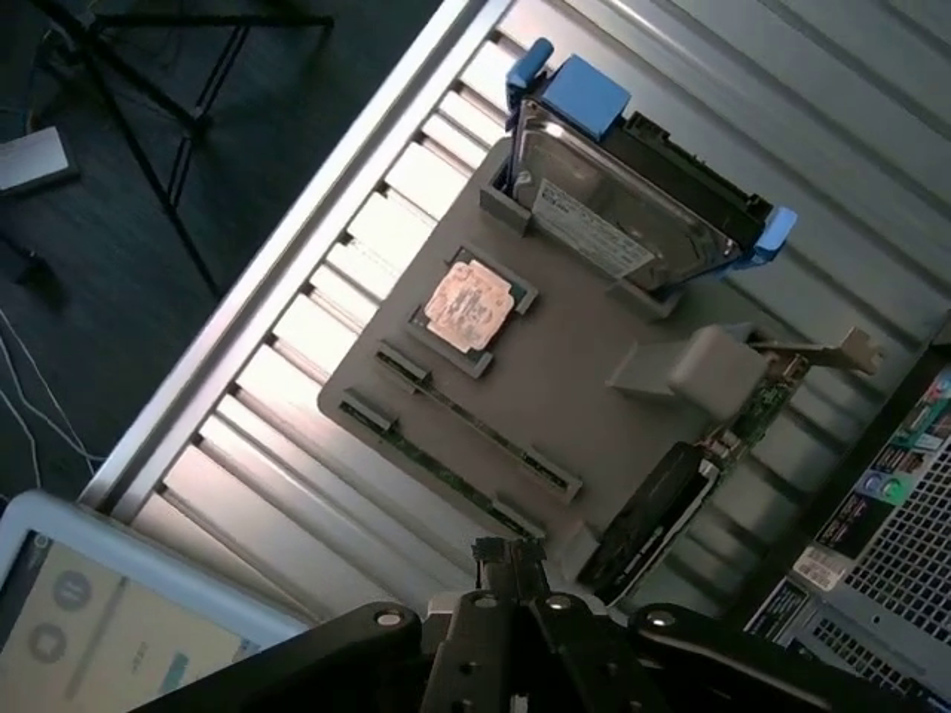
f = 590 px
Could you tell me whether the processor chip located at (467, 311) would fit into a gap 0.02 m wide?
No
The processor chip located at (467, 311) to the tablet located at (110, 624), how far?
The distance is about 28.1 cm.
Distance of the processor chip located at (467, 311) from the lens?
It's about 34.6 cm away.
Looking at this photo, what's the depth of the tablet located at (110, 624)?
I'd say 34.3 cm.
